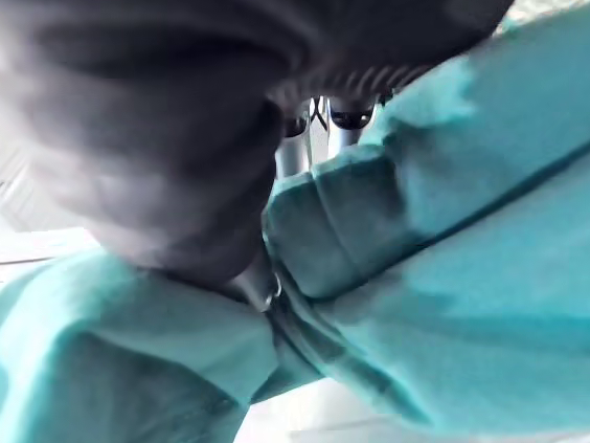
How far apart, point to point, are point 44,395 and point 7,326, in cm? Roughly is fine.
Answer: Best guess: 4 cm.
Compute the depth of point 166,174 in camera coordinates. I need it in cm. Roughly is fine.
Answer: It's roughly 6 cm from the lens.
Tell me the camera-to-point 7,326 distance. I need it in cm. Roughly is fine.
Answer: I'd say 9 cm.
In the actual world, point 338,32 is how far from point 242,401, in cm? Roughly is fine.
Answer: About 10 cm.
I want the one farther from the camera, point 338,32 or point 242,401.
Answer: Point 242,401 is further away.
